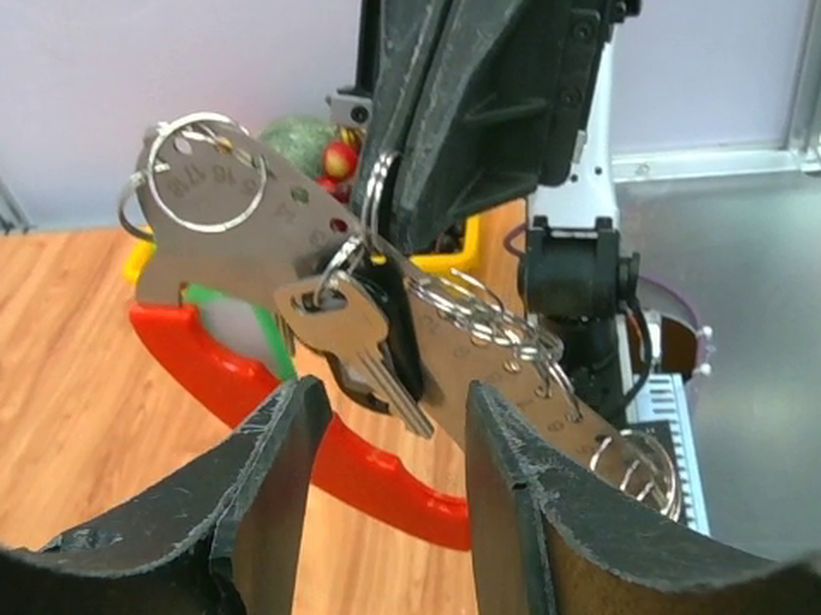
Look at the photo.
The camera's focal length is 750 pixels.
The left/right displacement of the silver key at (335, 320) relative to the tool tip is 11 mm to the left.
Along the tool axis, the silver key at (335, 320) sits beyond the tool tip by 17 mm.
